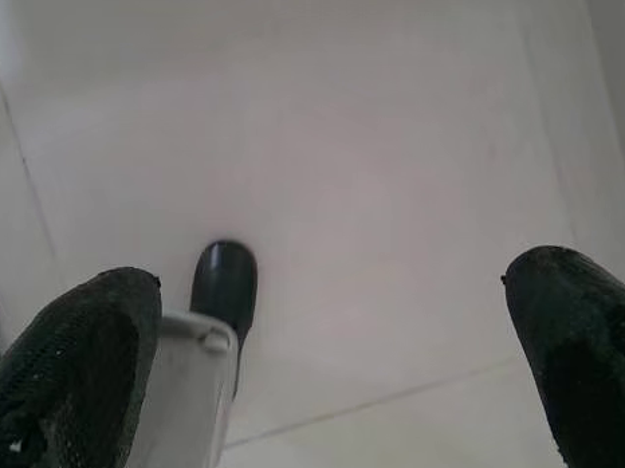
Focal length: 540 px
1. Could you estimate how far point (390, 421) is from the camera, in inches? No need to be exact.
27 in
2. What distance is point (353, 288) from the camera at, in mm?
662 mm
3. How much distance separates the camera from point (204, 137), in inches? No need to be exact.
25 in
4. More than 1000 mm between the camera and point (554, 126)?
Nope
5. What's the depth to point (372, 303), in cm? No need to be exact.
67 cm
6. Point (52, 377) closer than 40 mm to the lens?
Nope
